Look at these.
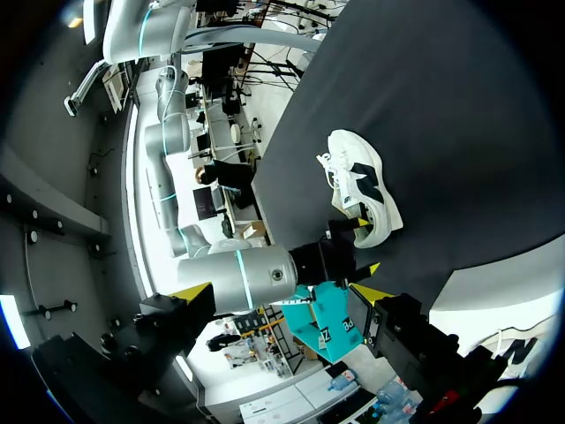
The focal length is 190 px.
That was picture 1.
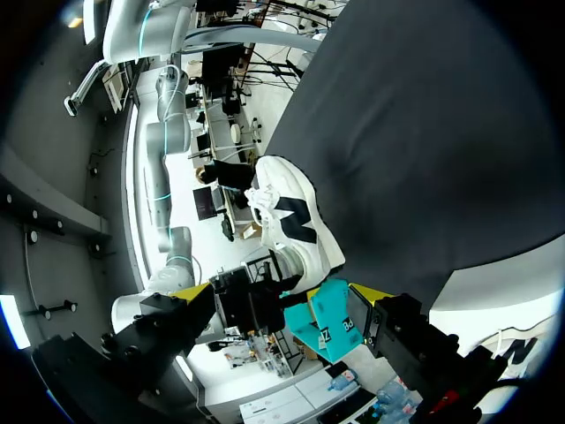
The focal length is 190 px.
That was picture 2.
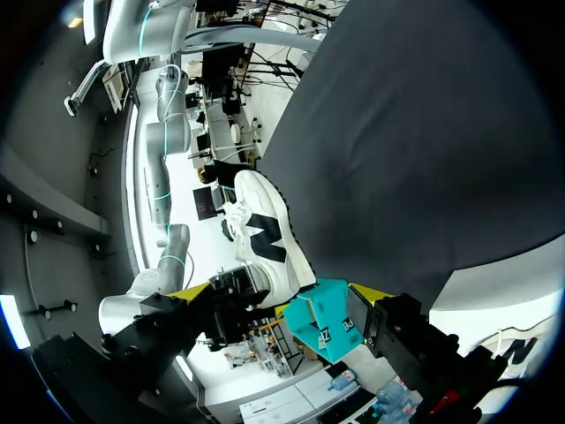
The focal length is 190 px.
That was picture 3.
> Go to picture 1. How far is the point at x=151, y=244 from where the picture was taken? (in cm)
About 282 centimetres
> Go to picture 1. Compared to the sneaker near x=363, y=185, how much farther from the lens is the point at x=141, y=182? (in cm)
About 262 centimetres
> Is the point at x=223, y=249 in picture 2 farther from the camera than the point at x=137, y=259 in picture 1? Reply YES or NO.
YES
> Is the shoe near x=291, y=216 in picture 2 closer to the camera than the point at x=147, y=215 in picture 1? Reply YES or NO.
YES
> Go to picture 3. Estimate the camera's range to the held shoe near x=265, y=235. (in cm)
About 35 centimetres
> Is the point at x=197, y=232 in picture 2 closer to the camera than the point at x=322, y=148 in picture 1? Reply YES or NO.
NO
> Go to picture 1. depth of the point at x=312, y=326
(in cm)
About 86 centimetres
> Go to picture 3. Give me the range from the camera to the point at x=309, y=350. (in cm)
About 278 centimetres
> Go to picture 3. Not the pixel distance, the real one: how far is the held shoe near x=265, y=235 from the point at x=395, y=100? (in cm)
About 39 centimetres
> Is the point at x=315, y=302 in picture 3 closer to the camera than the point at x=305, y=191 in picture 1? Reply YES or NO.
YES
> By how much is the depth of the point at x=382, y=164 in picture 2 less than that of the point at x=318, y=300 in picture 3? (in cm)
18 centimetres
